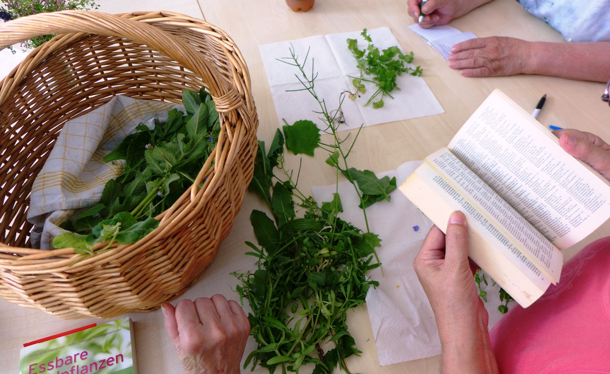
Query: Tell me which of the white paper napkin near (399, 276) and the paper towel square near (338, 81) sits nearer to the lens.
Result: The white paper napkin.
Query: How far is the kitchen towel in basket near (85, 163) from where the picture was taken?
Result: Approx. 56.7cm.
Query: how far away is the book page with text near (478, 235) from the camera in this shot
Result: Approx. 46.2cm.
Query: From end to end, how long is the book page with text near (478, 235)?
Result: Approx. 18.0cm.
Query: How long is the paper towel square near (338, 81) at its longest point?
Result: Approx. 30.2cm.
